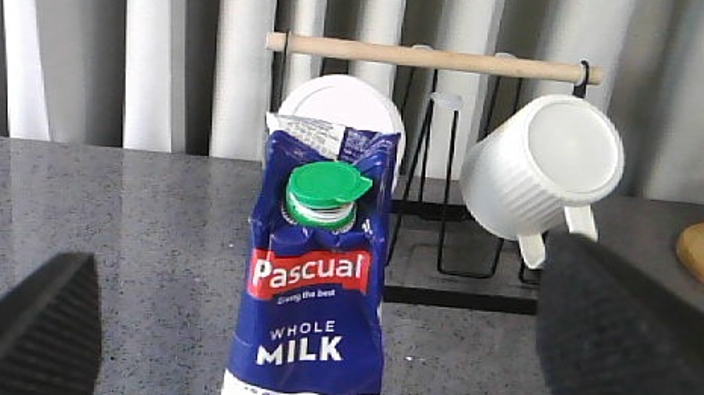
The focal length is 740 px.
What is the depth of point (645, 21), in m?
0.72
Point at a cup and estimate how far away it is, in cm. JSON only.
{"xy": [553, 161], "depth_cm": 47.5}
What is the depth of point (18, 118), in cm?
70.5
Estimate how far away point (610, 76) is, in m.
0.70
